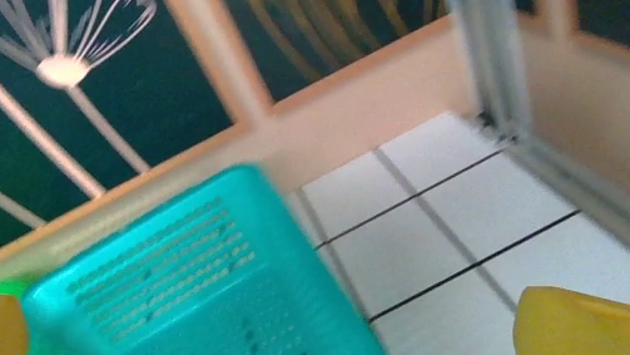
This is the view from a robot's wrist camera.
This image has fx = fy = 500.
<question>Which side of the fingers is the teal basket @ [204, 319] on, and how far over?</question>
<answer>Left 52 mm.</answer>
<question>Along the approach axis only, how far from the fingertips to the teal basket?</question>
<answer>276 mm.</answer>
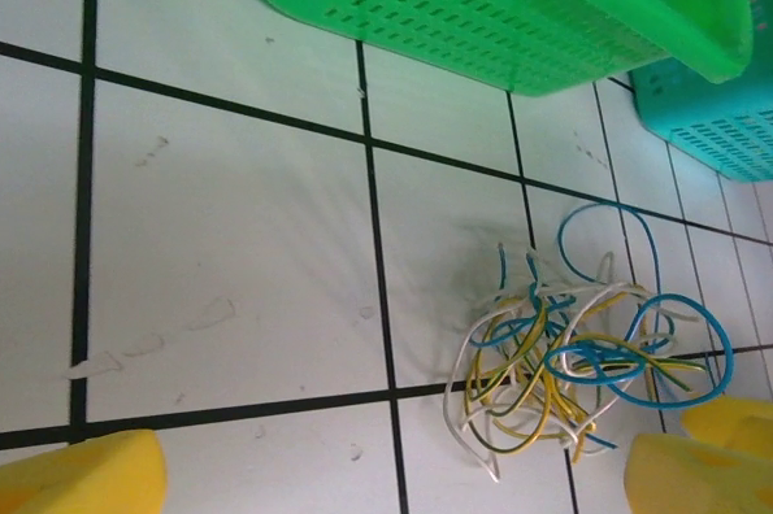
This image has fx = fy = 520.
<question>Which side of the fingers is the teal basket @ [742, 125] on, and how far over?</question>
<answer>Right 240 mm.</answer>
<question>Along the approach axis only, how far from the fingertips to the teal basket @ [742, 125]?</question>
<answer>287 mm.</answer>
